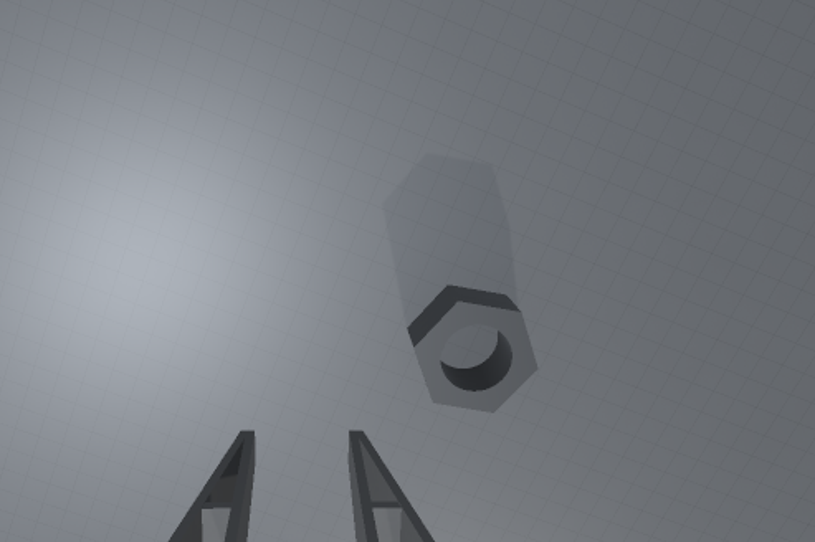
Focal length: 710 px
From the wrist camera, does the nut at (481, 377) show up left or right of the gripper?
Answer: Right, no doubt.
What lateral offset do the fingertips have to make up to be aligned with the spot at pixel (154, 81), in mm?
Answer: 50 millimeters to the left, roughly.
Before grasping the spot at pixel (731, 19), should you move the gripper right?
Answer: yes
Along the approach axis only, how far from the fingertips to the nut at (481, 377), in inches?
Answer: 4.9 inches more.
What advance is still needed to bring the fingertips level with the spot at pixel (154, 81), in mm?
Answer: Looks like 137 millimeters.
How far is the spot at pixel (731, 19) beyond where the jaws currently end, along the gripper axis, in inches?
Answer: 5.3 inches along the approach axis.
